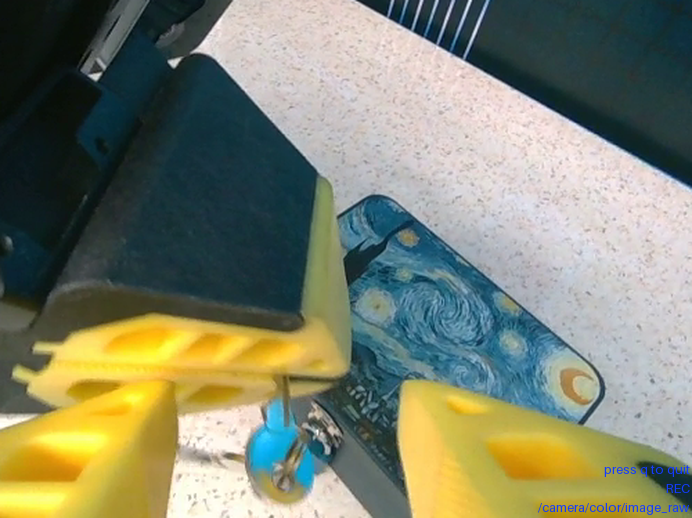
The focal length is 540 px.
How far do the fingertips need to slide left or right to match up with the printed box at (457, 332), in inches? right: 3.8
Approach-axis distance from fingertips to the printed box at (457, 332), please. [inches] 6.7
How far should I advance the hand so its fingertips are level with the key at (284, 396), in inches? 0.6
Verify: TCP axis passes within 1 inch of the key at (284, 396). yes
